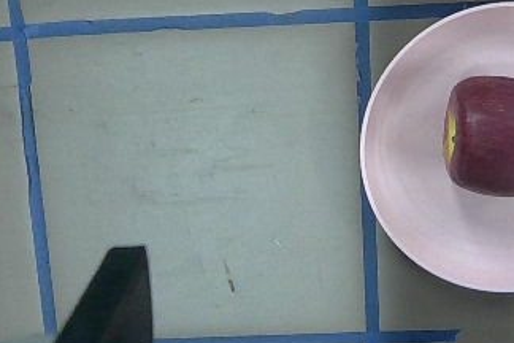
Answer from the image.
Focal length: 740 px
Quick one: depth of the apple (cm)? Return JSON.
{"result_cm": 43.6}

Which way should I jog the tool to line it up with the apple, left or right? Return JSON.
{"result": "right"}

